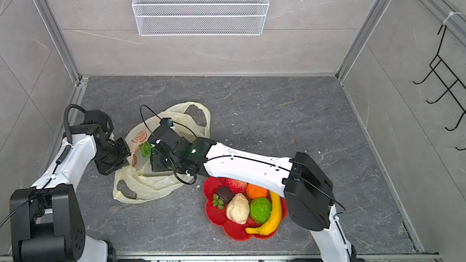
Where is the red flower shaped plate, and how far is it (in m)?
(219, 218), 0.835 m
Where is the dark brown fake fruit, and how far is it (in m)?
(226, 193), 0.840 m
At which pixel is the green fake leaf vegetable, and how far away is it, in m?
(260, 207), 0.805 m
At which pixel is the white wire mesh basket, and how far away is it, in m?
(155, 14), 0.952 m
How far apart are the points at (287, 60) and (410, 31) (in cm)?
43.5
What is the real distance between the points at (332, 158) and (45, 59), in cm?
110.7
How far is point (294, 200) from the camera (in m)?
0.49
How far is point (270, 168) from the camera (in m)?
0.53
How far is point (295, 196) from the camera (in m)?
0.48
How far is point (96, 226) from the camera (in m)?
0.84
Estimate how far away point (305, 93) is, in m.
1.17
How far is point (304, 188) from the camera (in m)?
0.49
